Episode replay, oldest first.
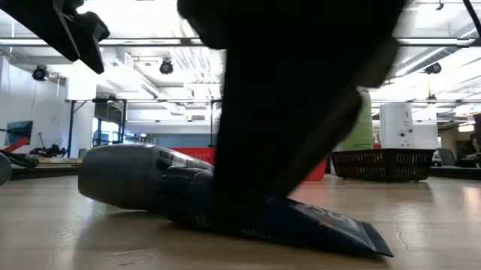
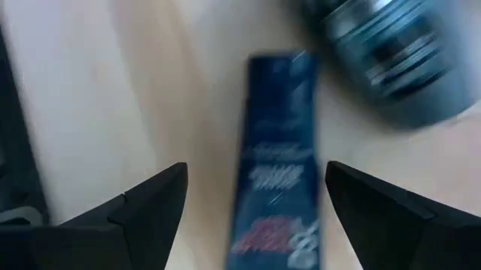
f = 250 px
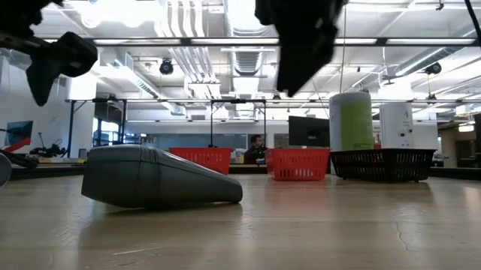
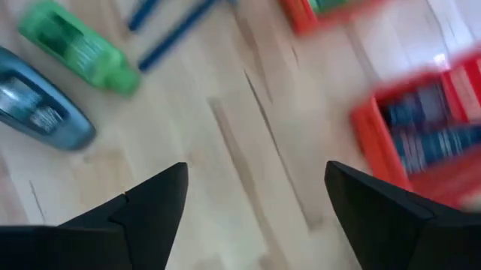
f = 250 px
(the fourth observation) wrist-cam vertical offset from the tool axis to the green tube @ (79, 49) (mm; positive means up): 51
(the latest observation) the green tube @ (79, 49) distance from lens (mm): 194
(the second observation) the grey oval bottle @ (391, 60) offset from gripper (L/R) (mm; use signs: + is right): 42
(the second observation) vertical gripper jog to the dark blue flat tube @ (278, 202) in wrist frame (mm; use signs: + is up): -6
